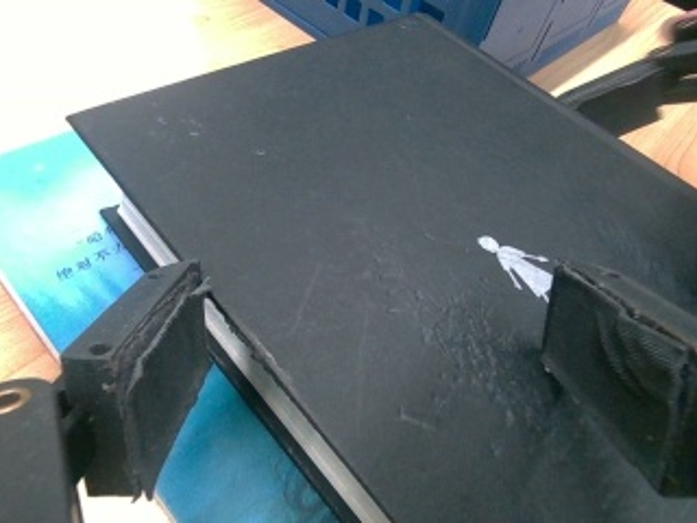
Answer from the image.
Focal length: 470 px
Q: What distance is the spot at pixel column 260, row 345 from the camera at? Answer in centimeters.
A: 8.6 centimeters
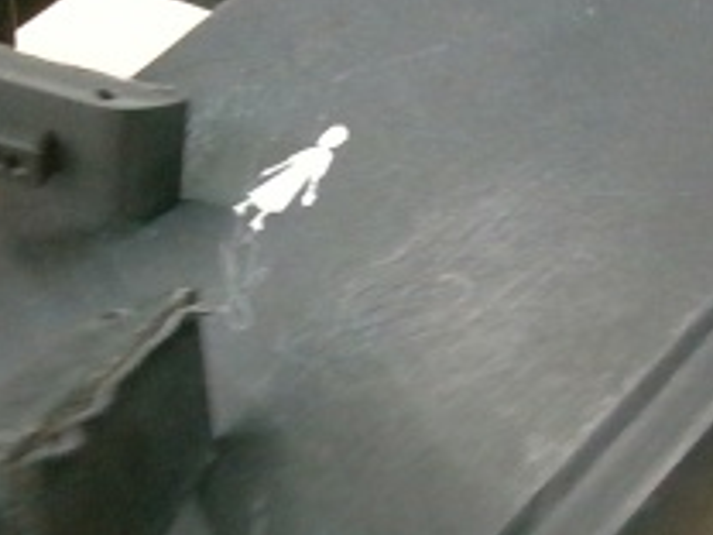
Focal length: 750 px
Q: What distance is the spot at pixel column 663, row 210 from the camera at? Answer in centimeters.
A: 8.3 centimeters
